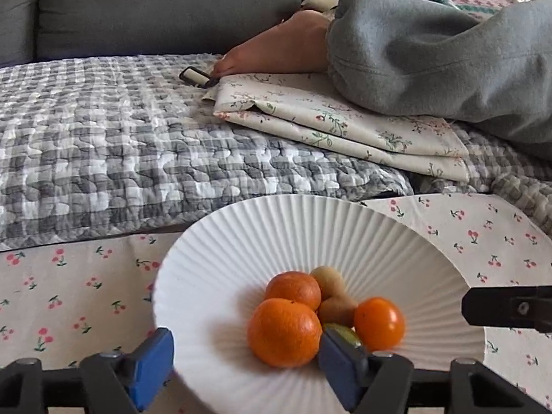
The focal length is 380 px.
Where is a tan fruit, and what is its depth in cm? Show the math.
Location: (335, 310)
Endpoints: (319, 306), (354, 312)
Span in the image = sqrt((354 - 319)^2 + (312 - 306)^2) = 36 px
Physical span ≈ 2.3 cm
Depth = focal length * physical span / span in the image = 380 * 2.3 / 36 = 24.3 cm
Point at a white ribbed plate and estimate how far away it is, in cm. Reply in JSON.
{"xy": [216, 273], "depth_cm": 26.3}
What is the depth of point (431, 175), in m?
0.404
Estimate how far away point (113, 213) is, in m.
0.315
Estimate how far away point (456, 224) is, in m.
0.356
